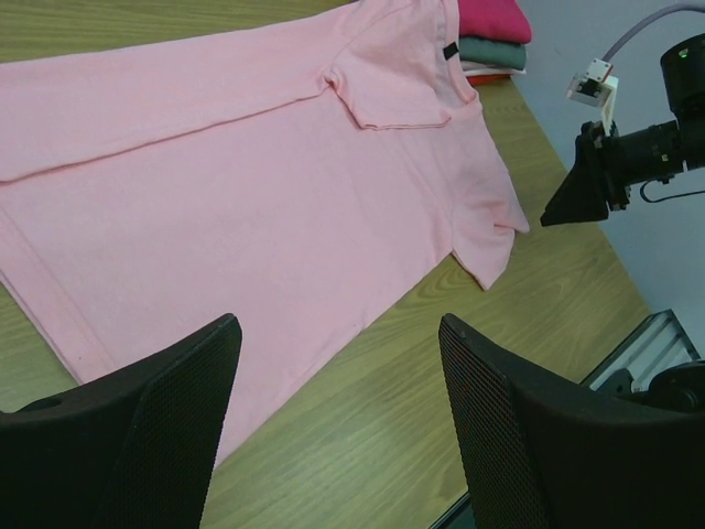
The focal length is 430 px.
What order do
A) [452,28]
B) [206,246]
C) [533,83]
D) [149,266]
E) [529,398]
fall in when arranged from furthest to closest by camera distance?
1. [533,83]
2. [452,28]
3. [206,246]
4. [149,266]
5. [529,398]

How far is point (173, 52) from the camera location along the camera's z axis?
0.426 m

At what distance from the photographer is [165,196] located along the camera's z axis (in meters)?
0.365

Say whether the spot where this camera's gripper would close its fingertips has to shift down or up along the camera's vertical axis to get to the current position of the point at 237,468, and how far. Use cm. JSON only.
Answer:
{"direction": "down", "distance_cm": 12.7}

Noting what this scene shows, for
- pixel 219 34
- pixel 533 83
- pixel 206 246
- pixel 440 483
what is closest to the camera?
pixel 206 246

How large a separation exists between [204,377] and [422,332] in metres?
0.355

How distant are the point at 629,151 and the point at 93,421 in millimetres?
541

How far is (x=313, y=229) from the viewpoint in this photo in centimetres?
42.8

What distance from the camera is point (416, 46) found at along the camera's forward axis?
1.895 ft

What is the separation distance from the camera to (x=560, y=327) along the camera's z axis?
57.1cm

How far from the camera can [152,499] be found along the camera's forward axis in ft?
0.286

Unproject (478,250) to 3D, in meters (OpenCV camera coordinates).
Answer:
(0.154, -0.024, 0.538)

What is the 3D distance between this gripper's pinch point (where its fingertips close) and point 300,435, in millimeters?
231

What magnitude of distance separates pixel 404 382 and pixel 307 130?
0.943ft

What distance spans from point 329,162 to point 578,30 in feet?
1.762

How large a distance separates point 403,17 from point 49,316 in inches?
20.72

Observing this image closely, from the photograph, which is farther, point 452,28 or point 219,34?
point 452,28

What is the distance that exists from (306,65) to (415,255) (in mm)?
262

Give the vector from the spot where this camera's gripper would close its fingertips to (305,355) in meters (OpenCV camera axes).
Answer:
(-0.037, 0.055, 0.225)

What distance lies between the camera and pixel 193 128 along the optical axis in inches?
15.87

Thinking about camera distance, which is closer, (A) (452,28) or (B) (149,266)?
(B) (149,266)

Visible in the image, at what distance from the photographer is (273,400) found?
34.5 centimetres

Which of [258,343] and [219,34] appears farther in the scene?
[219,34]

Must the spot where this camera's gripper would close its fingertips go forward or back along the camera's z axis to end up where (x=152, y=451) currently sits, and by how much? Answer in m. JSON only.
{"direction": "back", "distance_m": 0.062}

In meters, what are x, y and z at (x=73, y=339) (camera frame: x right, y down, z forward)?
(-0.193, 0.048, 0.292)

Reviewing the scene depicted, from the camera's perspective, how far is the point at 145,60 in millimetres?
407

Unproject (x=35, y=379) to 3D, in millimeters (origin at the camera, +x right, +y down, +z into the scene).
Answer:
(-206, 71, 274)
